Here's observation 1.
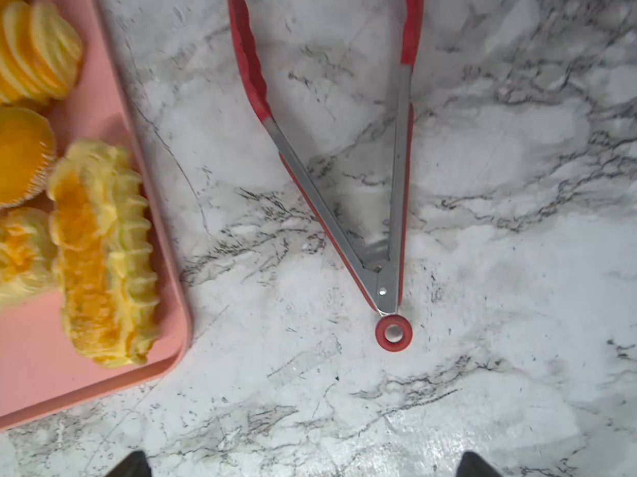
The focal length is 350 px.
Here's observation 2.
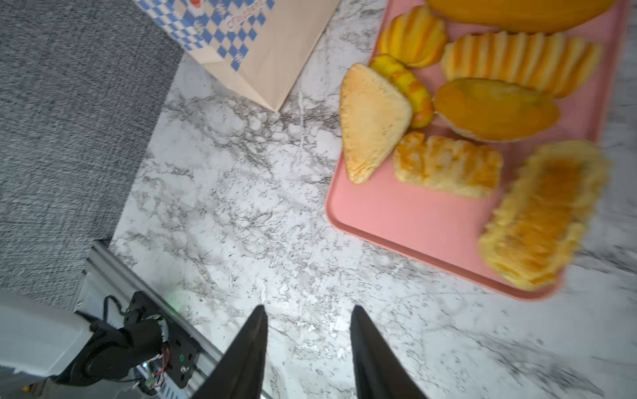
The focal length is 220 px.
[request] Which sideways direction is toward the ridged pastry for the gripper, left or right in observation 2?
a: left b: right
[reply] b
